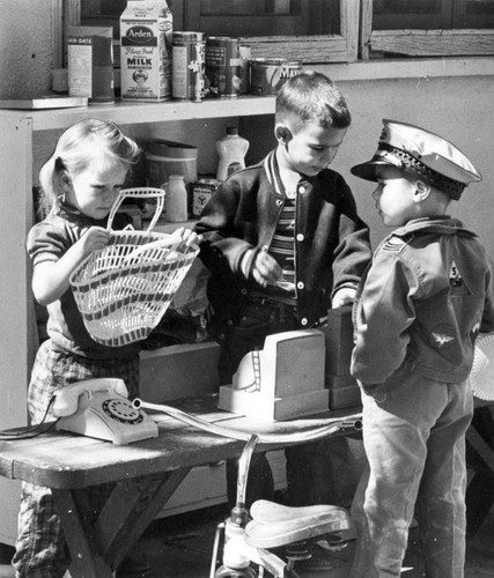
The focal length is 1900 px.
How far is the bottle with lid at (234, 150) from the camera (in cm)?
759.8
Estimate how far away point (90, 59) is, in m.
6.569
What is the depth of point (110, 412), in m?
5.789
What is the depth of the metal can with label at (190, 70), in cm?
692.5
